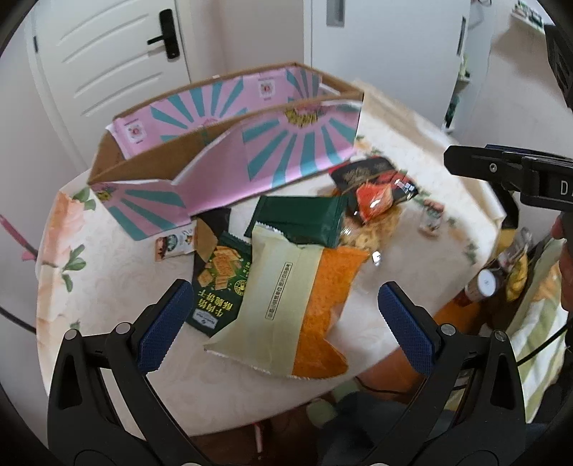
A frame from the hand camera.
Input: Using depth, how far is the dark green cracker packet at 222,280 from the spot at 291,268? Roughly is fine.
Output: My estimate is 7 cm.
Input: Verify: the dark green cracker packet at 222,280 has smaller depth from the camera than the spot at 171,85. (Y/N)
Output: Y
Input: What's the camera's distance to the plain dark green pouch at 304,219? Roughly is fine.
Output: That's 20 cm.
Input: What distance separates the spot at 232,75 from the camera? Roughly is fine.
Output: That's 28 cm.
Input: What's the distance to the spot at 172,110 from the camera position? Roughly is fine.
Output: It's about 27 cm away.
